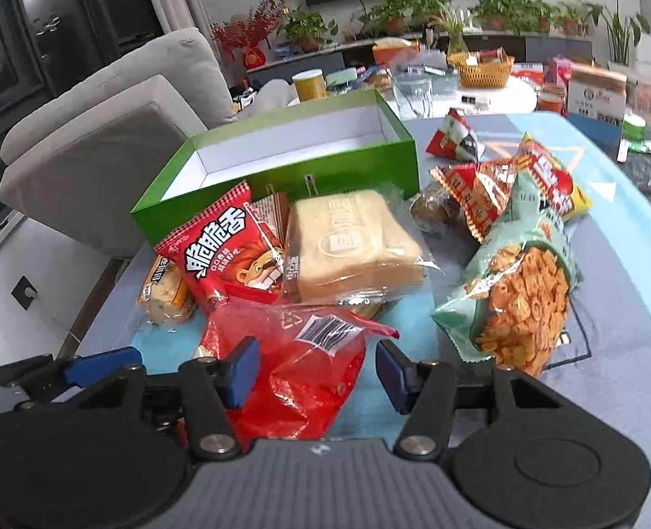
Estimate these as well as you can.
the spot at pixel (236, 43) distance from viewpoint: 1954 millimetres
the spot at pixel (523, 51) depth from viewpoint: 1772 millimetres
depth of the spot at pixel (176, 166): 391 millimetres
the spot at pixel (397, 186) camera depth: 282 millimetres
depth to the spot at pixel (86, 151): 460 millimetres
the spot at pixel (253, 31) camera distance: 1912 millimetres
